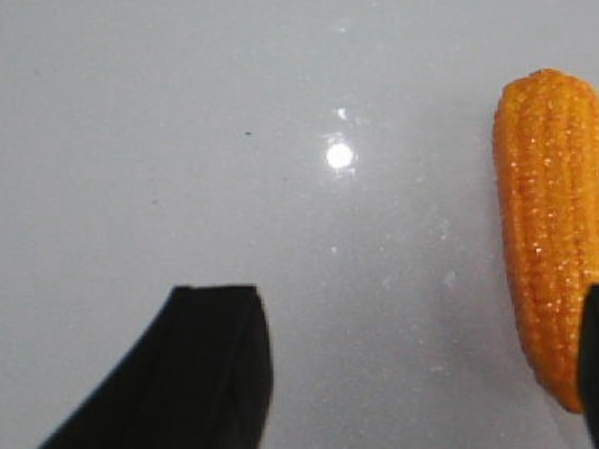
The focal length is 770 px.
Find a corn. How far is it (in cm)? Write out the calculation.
Location: (551, 118)
Edges: (543, 71), (572, 411)
Size in pixels = sqrt((572 - 543)**2 + (411 - 71)**2) = 341 px
Physical size ~ 13.4 cm
Depth = focal length * physical size / size in pixels = 770 * 13.4 / 341 = 30.3 cm
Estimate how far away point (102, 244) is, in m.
0.361
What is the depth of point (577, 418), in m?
0.293
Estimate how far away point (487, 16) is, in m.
0.398
